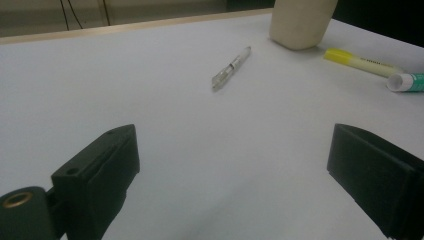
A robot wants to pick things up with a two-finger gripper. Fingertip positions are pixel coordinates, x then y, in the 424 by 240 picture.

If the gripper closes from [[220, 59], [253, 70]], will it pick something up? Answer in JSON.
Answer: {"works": true}

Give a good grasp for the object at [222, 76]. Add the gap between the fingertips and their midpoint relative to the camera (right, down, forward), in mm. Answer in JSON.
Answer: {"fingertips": [[224, 63], [244, 70]], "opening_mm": 32, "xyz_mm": [35, -77, 316]}

